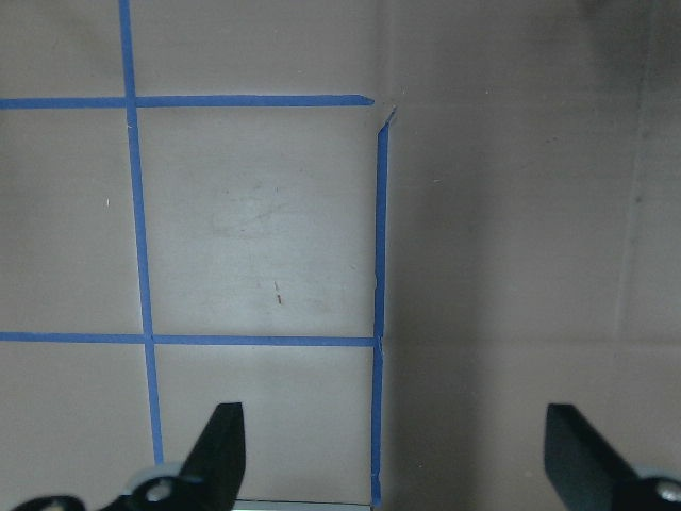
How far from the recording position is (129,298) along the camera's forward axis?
1.659 feet

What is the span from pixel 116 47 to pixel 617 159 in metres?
0.475

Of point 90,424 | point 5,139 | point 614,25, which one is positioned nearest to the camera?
point 614,25

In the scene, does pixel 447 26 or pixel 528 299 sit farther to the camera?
pixel 528 299

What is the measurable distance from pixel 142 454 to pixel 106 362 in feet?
0.364

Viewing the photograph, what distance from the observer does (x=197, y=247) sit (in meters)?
0.492

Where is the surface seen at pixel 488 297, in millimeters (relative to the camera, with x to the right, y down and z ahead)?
(138, 42, 494)

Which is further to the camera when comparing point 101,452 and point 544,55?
point 101,452

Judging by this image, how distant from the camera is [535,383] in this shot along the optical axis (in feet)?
1.677

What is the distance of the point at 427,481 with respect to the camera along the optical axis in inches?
21.22

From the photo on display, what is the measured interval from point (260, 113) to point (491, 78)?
0.703 ft

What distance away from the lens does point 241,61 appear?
455 millimetres

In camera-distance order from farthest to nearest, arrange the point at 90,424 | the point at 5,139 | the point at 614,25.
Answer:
the point at 90,424, the point at 5,139, the point at 614,25

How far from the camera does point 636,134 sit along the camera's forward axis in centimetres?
45.7

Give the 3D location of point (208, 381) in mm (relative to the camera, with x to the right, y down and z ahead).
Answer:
(-148, 133, 522)

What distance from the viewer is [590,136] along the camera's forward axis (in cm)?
45.9

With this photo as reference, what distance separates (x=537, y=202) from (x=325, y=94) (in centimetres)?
22.5

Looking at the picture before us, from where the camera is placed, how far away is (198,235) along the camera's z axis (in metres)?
0.490

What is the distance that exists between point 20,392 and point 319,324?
333mm

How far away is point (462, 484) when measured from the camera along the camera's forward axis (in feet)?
1.767

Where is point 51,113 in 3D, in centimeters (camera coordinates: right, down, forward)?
(-28.2, -13.4, 47.0)

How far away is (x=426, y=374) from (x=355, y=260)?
140 mm
